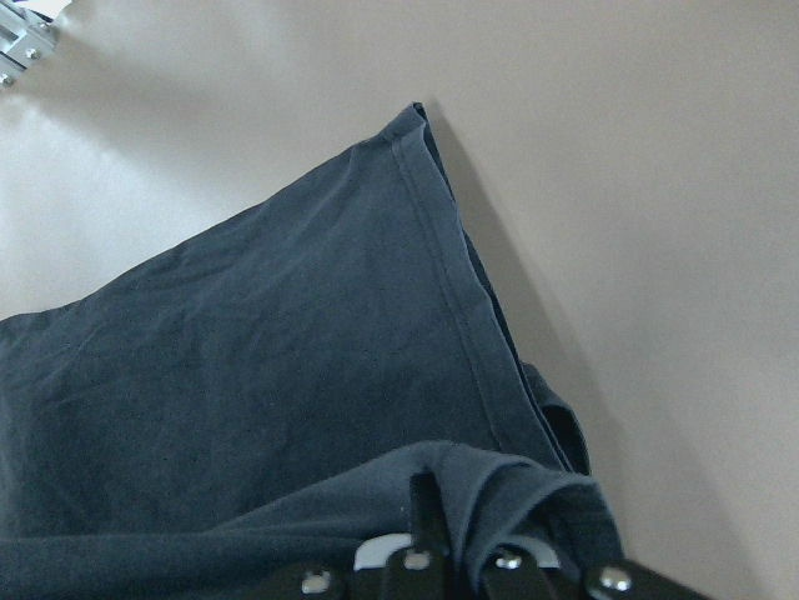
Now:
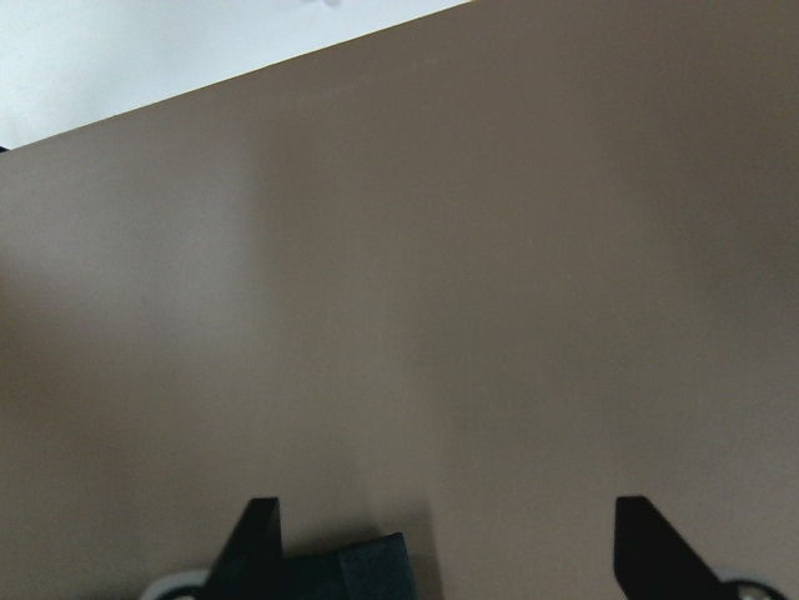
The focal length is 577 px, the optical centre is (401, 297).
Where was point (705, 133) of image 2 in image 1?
out of view
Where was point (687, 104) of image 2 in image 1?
out of view
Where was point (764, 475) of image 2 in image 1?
out of view
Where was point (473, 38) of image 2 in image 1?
out of view
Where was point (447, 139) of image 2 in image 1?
out of view
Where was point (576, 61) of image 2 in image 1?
out of view
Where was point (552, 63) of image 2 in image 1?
out of view
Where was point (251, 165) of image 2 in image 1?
out of view
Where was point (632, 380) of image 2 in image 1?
out of view
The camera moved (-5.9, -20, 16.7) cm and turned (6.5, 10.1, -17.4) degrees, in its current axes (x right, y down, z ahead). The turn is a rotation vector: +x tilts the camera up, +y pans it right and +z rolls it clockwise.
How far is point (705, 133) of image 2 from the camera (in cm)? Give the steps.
In image 1: out of view, so can't triangulate
Estimated depth ≈ 30.3 cm
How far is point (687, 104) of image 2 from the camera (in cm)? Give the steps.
In image 1: out of view, so can't triangulate
Estimated depth ≈ 31.4 cm
